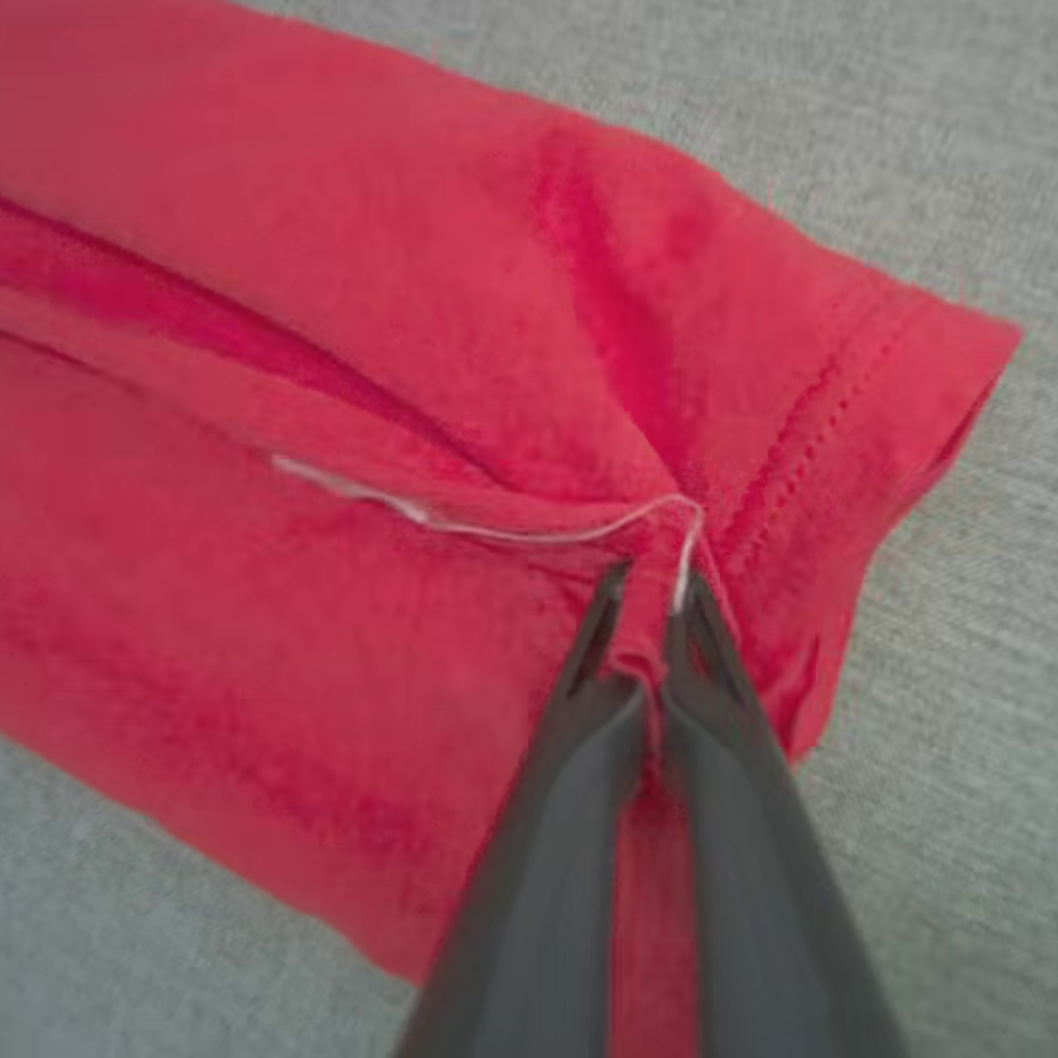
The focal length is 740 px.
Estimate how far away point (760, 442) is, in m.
0.107
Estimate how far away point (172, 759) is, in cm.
12.3
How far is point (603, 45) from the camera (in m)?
0.134
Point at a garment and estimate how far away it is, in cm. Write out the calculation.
Pixel: (190, 476)
Opposite edges: (41, 753), (403, 54)
Size in pixels = √((403 - 41)² + (753 - 54)²) = 787 px
Real size ≈ 13.9 cm
Distance from the camera = focal length · real size / size in pixels = 740 · 13.9 / 787 = 13.1 cm
